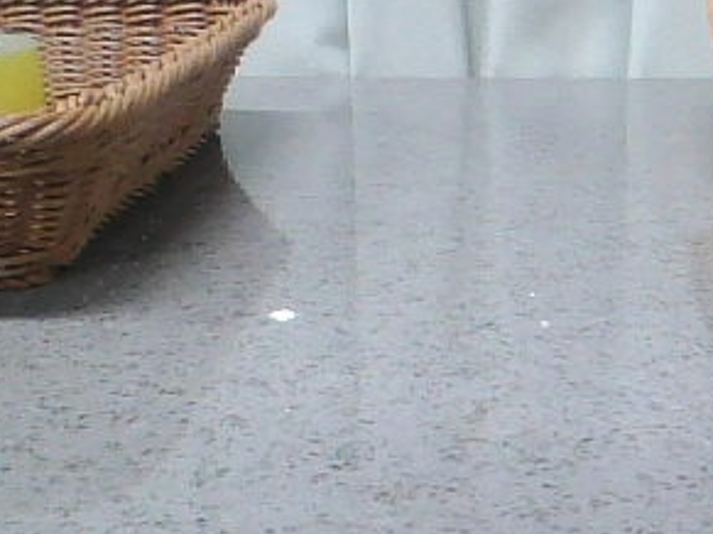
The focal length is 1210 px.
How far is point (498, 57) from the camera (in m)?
0.84
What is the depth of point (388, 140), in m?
0.85
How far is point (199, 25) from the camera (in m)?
0.67
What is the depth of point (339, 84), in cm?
84.1
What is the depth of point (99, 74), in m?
0.67
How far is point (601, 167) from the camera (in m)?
0.87
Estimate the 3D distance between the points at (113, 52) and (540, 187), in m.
0.31
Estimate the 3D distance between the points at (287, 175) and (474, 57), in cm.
15.5
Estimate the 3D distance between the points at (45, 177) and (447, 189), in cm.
50.3
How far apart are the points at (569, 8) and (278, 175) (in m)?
0.23
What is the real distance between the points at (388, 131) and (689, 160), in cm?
21.3
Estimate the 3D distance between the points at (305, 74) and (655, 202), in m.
0.26
